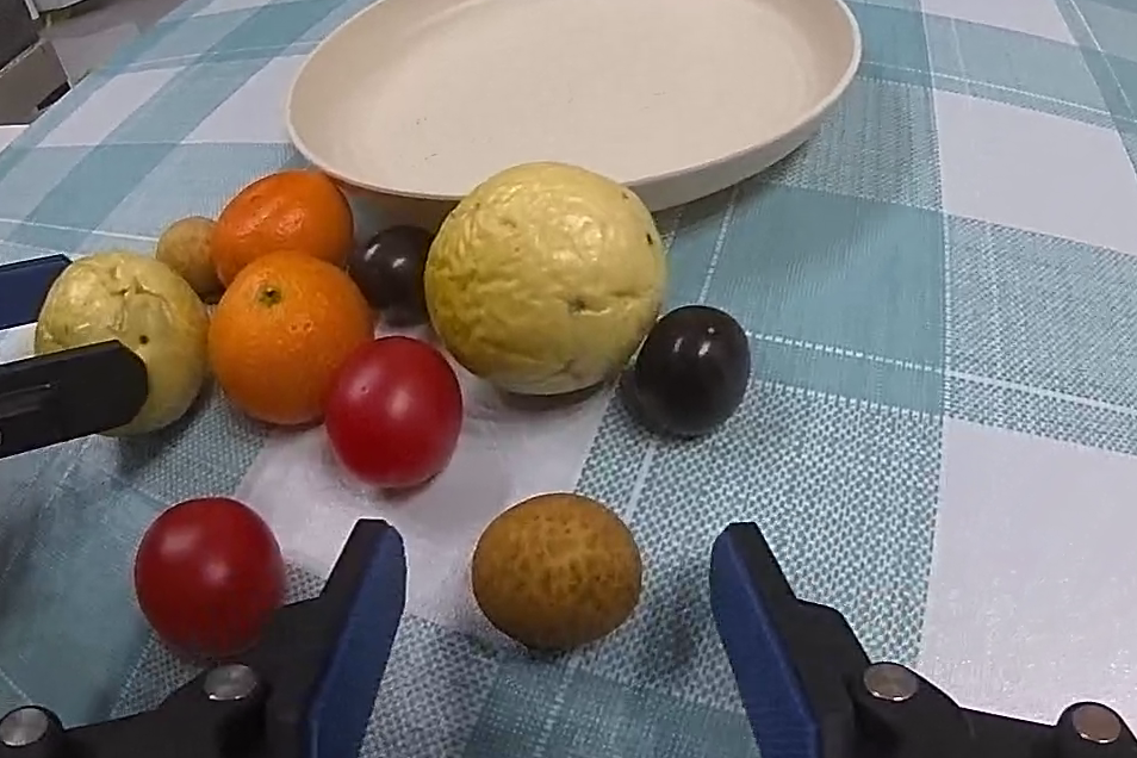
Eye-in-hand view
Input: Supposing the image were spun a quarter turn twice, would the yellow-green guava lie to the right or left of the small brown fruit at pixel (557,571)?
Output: Right.
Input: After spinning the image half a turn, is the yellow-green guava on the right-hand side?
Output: Yes.
